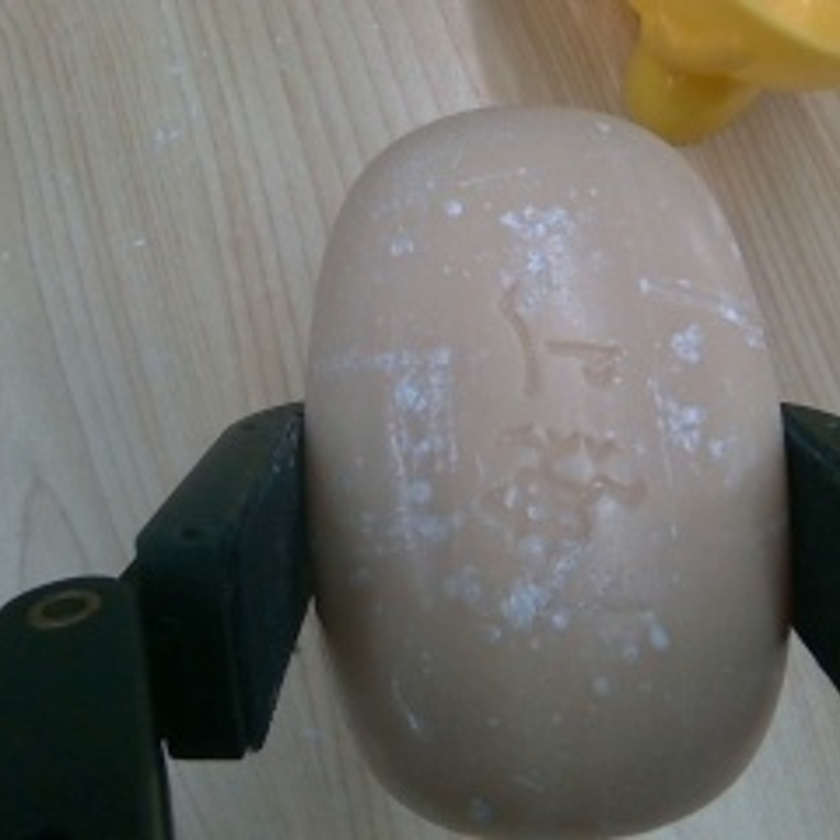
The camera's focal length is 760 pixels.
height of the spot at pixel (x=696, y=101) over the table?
0.023 m
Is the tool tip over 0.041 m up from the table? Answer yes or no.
yes
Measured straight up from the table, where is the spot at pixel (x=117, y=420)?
0.000 m
